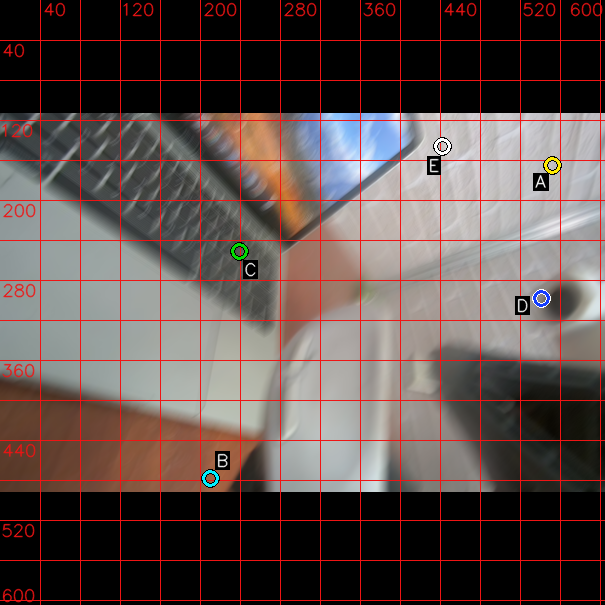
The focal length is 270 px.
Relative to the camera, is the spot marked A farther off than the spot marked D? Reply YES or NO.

YES

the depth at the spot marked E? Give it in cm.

~51.8 cm

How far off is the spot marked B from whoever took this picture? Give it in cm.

~20.0 cm

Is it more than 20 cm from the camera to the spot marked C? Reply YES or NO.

YES

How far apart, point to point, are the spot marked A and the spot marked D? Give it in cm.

~55.9 cm

